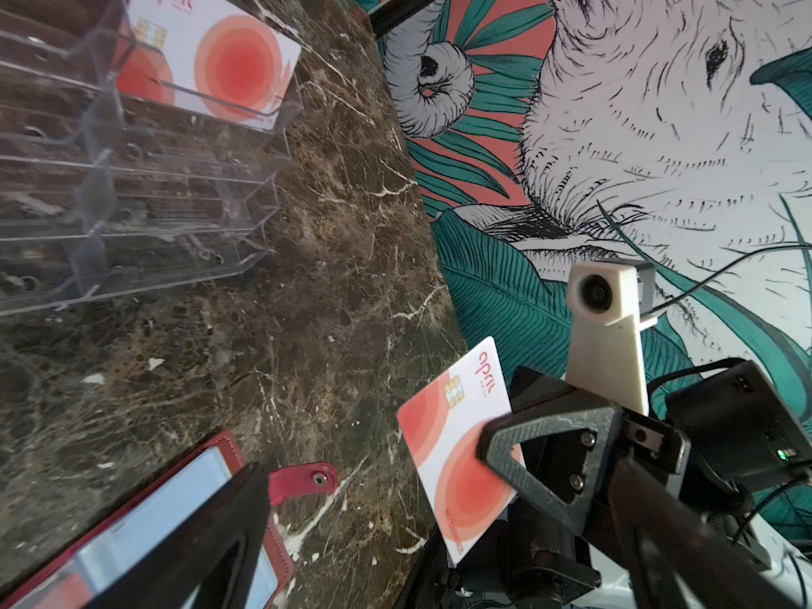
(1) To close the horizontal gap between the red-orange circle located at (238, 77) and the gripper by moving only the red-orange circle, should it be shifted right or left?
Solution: right
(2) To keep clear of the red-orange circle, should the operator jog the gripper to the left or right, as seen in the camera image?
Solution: right
